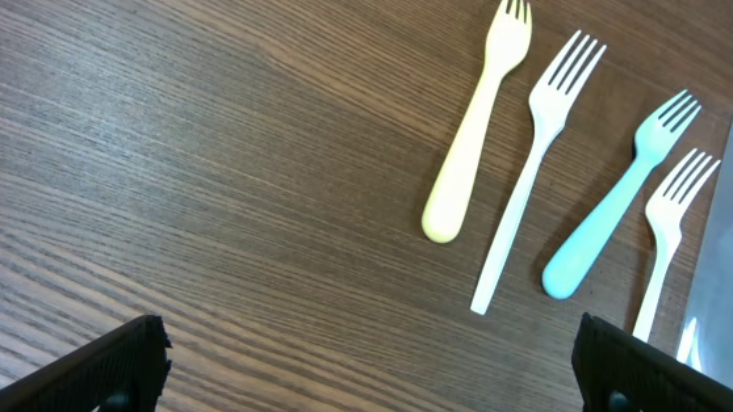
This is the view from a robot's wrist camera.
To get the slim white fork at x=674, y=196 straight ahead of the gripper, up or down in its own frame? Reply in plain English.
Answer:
In the gripper's own frame, the vertical direction toward the slim white fork at x=674, y=196 is down.
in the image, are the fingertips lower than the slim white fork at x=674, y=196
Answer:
Yes.
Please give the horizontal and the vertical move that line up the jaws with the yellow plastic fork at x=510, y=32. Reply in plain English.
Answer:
I'd say 80 millimetres to the right and 44 millimetres up.
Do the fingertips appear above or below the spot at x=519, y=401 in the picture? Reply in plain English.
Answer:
The fingertips appear above the spot at x=519, y=401 in the picture.
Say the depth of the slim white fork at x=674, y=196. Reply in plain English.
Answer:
That's 268 millimetres.
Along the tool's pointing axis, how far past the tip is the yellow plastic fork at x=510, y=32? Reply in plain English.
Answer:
Roughly 191 millimetres ahead of the tips.
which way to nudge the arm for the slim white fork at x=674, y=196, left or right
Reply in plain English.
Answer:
Easy: right.
